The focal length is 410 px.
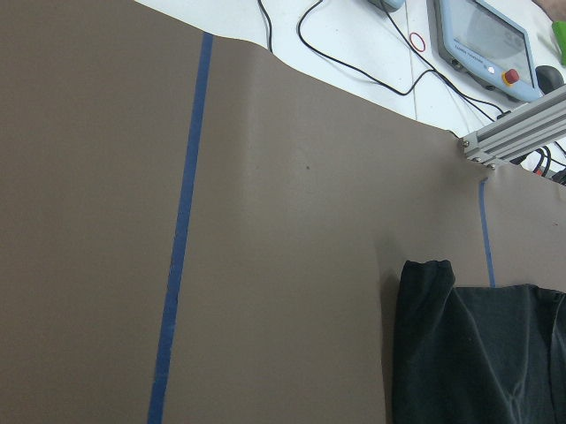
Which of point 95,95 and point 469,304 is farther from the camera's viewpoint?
point 469,304

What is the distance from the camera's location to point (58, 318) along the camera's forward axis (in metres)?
0.27

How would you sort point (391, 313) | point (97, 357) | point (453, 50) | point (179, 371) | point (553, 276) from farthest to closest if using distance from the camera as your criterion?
point (453, 50)
point (553, 276)
point (391, 313)
point (179, 371)
point (97, 357)

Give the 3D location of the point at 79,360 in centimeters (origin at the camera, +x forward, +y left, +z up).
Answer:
(27.3, 13.6, -9.8)

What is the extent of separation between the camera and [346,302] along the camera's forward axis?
0.40 metres

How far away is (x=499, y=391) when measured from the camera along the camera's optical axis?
407 mm

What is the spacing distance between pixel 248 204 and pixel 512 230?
406 mm

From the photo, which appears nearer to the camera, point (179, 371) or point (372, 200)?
point (179, 371)

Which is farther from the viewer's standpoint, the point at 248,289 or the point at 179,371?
the point at 248,289

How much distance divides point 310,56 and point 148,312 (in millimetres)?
474

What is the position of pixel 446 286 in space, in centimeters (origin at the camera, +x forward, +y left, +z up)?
(40.3, -15.9, -7.1)

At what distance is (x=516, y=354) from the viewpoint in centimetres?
48.0

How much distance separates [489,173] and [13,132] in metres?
0.56

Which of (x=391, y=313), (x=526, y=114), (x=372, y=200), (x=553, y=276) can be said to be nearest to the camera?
(x=391, y=313)

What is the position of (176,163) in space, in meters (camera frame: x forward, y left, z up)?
(0.349, 0.091, 0.043)

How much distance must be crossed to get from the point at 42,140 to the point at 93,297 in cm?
12.2

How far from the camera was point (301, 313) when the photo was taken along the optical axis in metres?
0.37

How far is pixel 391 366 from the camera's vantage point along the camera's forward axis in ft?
1.33

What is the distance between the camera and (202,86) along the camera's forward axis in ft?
1.26

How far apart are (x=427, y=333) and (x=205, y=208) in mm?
243

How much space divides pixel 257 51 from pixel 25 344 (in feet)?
1.10

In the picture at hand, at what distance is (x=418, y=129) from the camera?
20.84 inches

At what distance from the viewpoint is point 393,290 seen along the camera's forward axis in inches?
17.07
